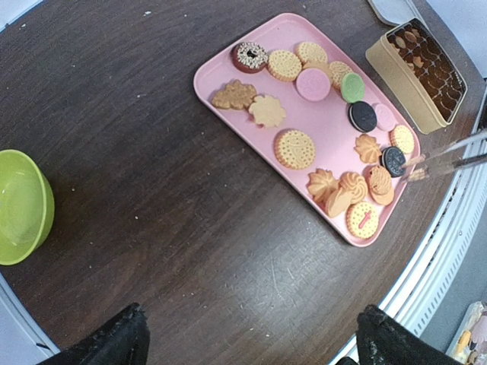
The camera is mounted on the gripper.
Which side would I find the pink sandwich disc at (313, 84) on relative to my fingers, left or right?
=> right
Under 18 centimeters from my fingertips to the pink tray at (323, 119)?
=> no
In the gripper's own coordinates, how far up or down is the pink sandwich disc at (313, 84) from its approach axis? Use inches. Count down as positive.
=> -3.4
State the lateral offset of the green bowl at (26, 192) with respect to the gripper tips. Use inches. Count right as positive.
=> -10.0
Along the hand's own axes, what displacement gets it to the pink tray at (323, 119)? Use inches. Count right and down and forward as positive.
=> (3.7, -1.6, 10.5)
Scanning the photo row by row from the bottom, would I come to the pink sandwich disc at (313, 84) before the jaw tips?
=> no
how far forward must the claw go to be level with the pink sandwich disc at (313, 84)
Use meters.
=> 0.273
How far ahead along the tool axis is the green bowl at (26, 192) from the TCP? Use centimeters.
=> 12.7
